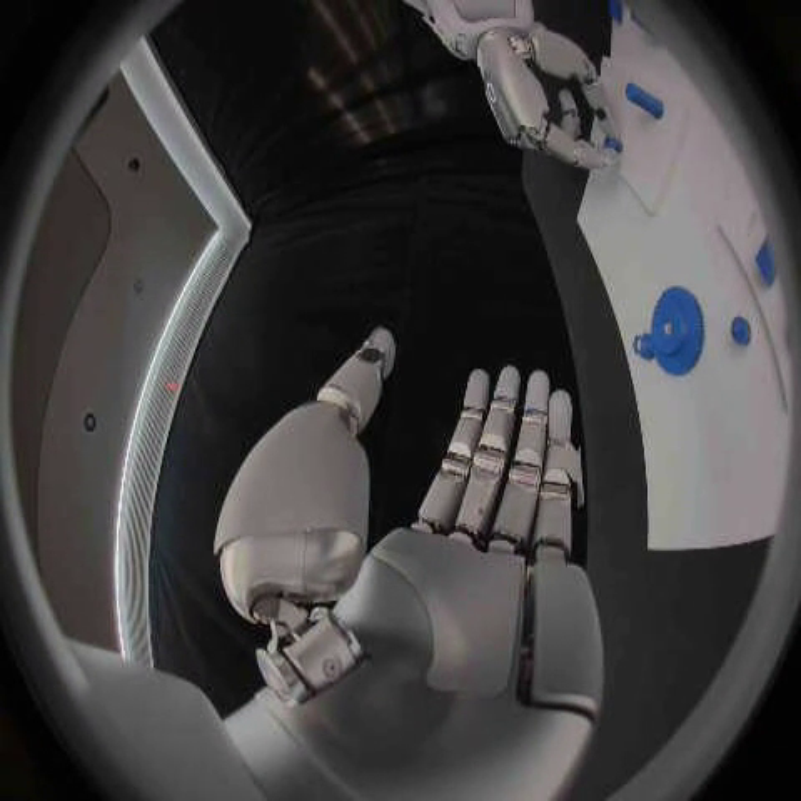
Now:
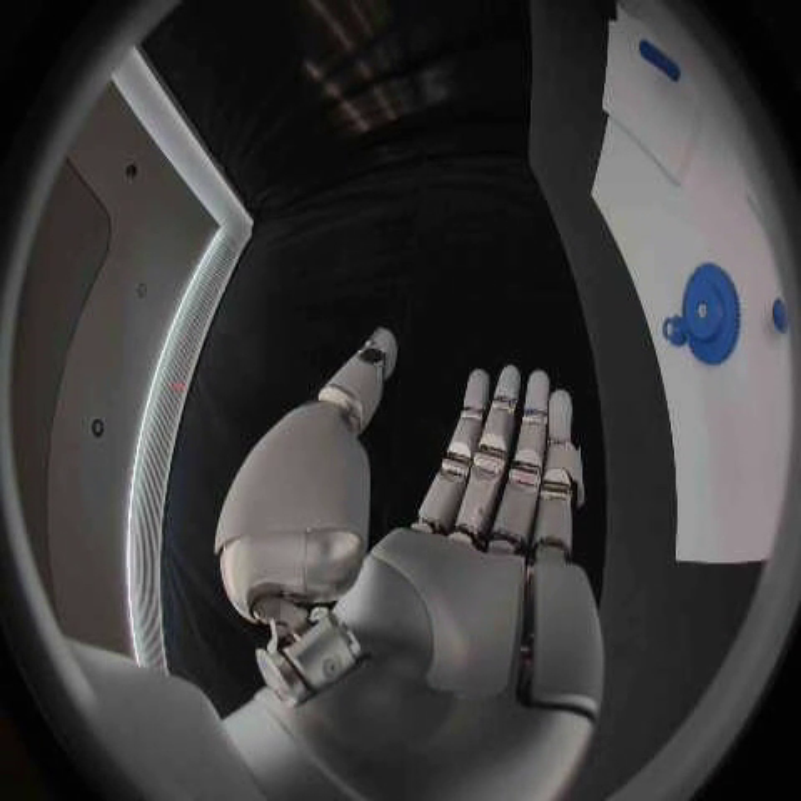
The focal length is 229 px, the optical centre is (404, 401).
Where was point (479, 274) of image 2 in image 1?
[471, 289]
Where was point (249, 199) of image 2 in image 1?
[248, 203]
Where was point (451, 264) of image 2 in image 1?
[445, 278]
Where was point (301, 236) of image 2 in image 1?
[299, 242]
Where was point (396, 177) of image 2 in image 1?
[394, 191]
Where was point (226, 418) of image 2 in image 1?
[219, 418]
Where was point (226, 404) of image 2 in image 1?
[220, 404]
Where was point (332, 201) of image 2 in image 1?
[331, 210]
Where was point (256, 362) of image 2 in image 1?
[251, 364]
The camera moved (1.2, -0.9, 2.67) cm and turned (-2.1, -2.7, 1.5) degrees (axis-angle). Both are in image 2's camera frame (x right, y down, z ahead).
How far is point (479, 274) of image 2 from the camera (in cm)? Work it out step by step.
Match in image 1: (471, 289)
Lens distortion: too large to triangulate
Depth ≈ 66.6 cm
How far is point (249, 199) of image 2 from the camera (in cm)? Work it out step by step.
Match in image 1: (248, 203)
Lens distortion: too large to triangulate
Depth ≈ 119.3 cm
